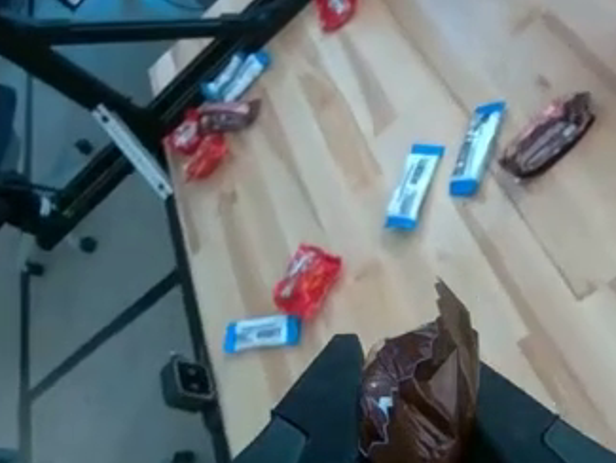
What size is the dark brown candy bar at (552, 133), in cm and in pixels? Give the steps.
Real size ≈ 8.7 cm
Opposite edges: (513, 173), (590, 96)
Size in the image = √((590 - 513)² + (173 - 96)²) = 109 px
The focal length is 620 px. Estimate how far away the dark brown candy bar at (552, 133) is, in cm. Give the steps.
Depth = focal length × real size / size in the image = 620 × 8.7 / 109 = 49.5 cm
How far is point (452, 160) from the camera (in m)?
0.59
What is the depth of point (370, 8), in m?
0.74
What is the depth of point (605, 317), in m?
0.45
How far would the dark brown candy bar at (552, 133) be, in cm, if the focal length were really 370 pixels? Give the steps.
Depth = focal length × real size / size in the image = 370 × 8.7 / 109 = 29.5 cm
